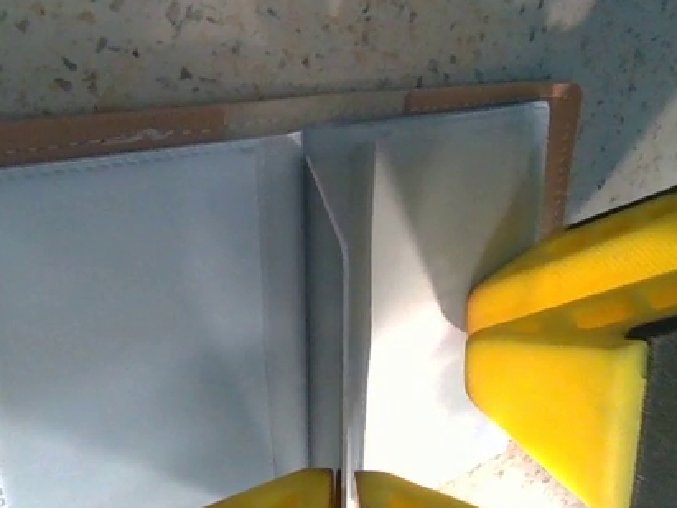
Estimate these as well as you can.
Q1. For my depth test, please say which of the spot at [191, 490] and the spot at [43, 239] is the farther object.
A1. Farther: the spot at [191, 490]

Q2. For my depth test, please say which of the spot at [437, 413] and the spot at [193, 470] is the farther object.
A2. Farther: the spot at [437, 413]

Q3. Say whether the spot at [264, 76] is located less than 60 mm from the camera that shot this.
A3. nope

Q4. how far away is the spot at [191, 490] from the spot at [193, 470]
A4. That's roughly 5 mm.

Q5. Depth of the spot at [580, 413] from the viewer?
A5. The depth is 110 mm.

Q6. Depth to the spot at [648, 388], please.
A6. Roughly 102 mm.

